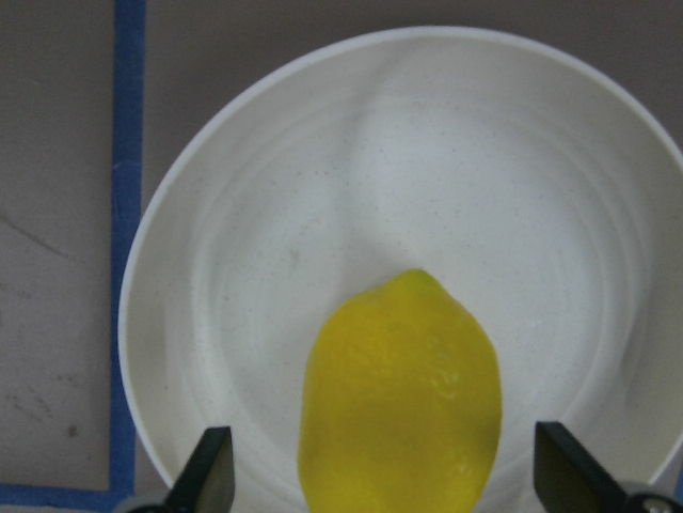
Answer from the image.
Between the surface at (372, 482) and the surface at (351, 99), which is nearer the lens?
The surface at (372, 482), I think.
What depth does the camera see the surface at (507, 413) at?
It's about 19.6 centimeters away.
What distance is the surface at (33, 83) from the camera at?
That's 16.4 centimeters.
